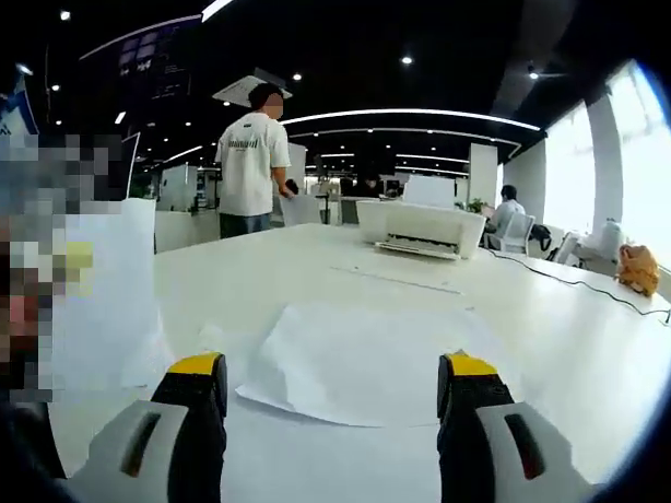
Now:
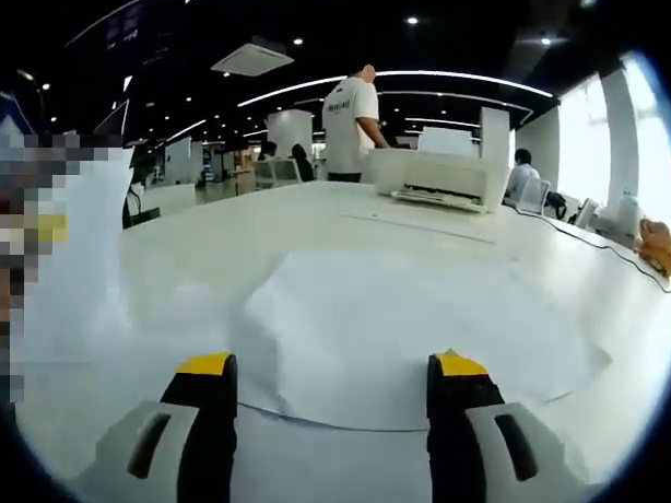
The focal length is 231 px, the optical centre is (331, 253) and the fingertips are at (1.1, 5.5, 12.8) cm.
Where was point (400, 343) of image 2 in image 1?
[381, 380]
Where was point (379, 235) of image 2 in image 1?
[361, 289]
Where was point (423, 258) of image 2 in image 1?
[396, 311]
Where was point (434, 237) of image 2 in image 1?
[408, 290]
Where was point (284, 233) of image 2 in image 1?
[284, 284]
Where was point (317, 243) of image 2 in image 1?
[311, 296]
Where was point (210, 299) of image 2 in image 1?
[232, 341]
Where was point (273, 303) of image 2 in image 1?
[279, 346]
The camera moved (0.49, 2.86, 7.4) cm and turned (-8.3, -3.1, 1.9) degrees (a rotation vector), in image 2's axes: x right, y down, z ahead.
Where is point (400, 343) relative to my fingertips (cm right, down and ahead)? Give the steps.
In image 1: (381, 380)
Lens distortion: too large to triangulate
Depth ≈ 13.5 cm
Right of the camera ≈ 4.4 cm
Down from the camera ≈ 5.7 cm
Offset = (right, down, depth) - fingertips = (4.4, 5.7, 13.5) - (1.1, 5.5, 12.8) = (3.3, 0.2, 0.7) cm
If I closed now, would that point be between the fingertips? maybe
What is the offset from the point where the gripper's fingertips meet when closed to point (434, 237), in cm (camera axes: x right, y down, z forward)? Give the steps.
In image 1: (408, 290)
Lens distortion: too large to triangulate
Depth ≈ 32.6 cm
Right of the camera ≈ 15.6 cm
Down from the camera ≈ -2.4 cm
Offset = (right, down, depth) - fingertips = (15.6, -2.4, 32.6) - (1.1, 5.5, 12.8) = (14.5, -7.9, 19.8) cm
If I closed now, would that point be between the fingertips? no
